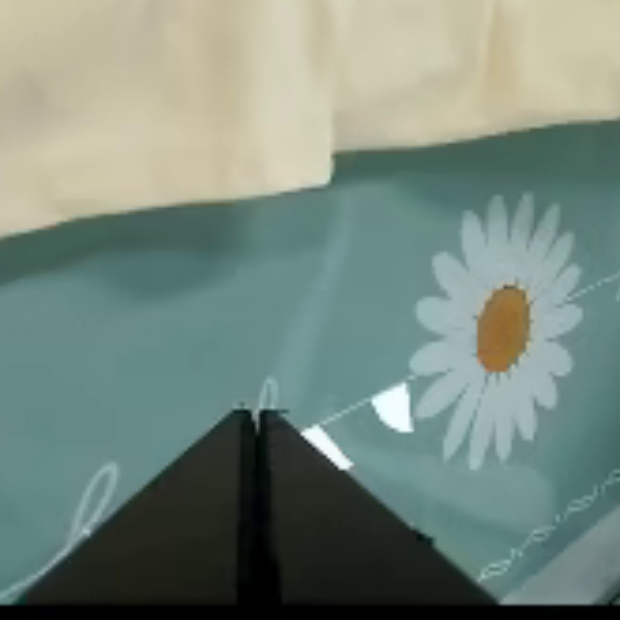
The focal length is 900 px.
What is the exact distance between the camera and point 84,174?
10.10 inches

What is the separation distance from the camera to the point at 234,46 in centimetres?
28.5

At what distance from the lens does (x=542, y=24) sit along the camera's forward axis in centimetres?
37.8

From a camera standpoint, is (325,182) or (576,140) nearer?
(325,182)

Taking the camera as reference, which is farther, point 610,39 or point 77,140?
point 610,39

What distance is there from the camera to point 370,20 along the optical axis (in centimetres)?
32.1

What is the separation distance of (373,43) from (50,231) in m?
0.140

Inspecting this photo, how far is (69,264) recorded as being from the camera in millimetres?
258

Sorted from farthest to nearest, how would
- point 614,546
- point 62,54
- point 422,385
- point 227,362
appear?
point 614,546
point 422,385
point 227,362
point 62,54

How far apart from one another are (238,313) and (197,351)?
0.79 inches

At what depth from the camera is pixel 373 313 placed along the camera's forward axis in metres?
0.347

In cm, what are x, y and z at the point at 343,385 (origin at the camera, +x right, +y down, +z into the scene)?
(1.3, 2.8, 34.1)

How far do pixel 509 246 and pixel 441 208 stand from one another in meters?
0.049

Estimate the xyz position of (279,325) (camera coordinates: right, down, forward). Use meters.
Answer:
(-0.011, 0.005, 0.316)

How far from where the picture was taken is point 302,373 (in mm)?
326

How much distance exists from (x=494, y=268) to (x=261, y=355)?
0.130 metres

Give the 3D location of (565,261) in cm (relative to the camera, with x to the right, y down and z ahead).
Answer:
(12.0, -2.3, 42.9)

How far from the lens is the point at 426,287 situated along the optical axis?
0.365 meters

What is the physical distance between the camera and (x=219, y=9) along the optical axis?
0.279 meters

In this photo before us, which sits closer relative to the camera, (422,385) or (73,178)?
(73,178)

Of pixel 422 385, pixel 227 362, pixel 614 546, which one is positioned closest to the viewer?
pixel 227 362

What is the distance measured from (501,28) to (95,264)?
0.654ft

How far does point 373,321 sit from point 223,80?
0.112 m
